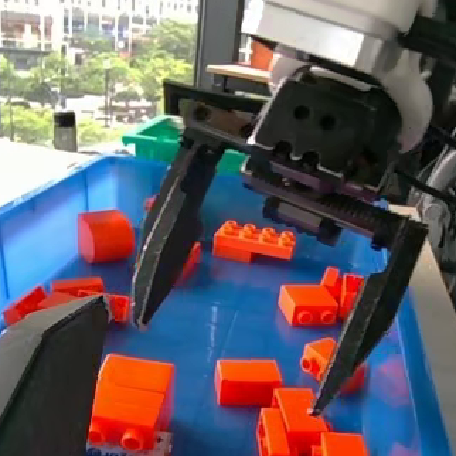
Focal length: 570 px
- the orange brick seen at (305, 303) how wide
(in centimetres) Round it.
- roughly 4 cm
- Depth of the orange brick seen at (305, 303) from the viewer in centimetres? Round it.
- roughly 36 cm
